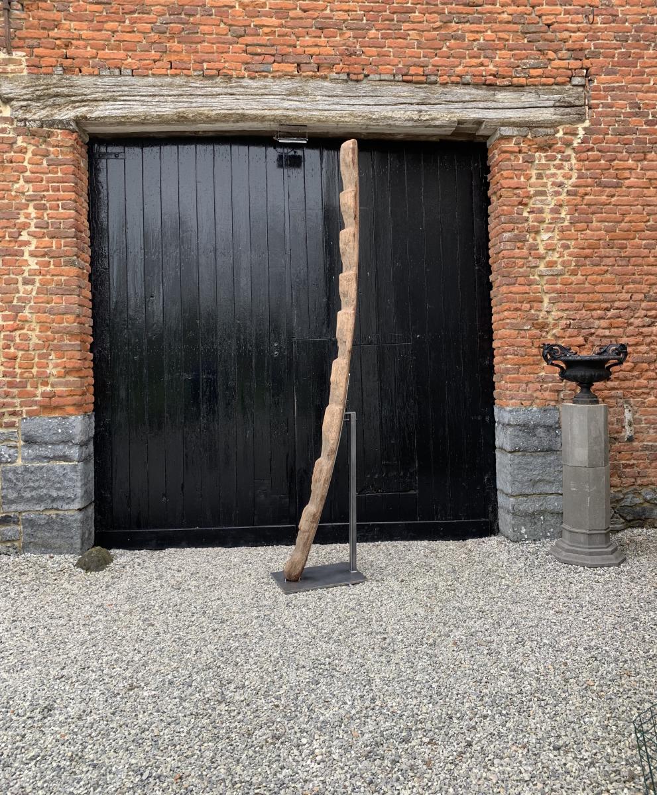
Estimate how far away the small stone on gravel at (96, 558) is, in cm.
402.3
